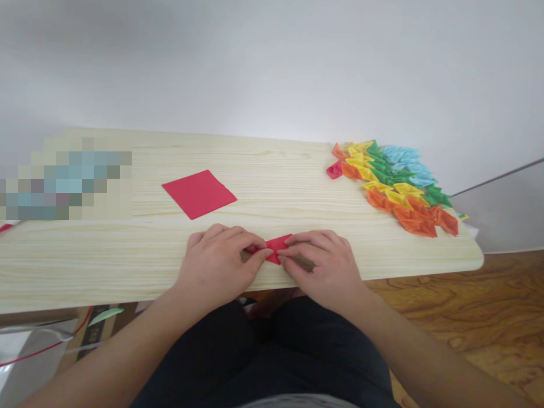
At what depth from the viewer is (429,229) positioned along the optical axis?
1.097 ft

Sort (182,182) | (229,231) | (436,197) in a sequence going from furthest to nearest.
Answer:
(436,197)
(182,182)
(229,231)

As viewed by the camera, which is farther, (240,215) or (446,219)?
(446,219)

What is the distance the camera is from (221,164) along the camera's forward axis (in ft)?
1.210

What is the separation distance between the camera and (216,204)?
12.57 inches

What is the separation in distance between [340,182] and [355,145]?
0.153 meters

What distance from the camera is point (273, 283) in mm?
265

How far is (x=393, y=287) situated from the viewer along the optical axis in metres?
0.950

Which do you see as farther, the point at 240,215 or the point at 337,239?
the point at 240,215

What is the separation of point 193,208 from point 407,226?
0.388 m

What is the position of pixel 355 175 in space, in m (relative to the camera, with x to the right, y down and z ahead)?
(0.183, -0.084, 0.396)

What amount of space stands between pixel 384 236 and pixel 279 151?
30.7 centimetres

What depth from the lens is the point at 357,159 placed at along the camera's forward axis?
1.340 feet

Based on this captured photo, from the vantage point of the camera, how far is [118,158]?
0.334 meters

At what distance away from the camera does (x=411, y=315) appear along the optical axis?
89.2 centimetres

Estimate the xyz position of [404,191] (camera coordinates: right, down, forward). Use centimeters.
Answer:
(29.1, -3.6, 39.0)

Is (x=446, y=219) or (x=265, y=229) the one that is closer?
(x=265, y=229)

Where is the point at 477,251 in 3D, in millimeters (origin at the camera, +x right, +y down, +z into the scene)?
(400, 122, 338)

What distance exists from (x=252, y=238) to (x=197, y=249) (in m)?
0.071

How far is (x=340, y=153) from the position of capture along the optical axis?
1.389 ft

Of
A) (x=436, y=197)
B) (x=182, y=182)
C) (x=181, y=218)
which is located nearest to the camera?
(x=181, y=218)

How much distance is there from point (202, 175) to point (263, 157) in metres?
0.132

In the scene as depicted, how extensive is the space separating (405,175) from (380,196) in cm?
11.6
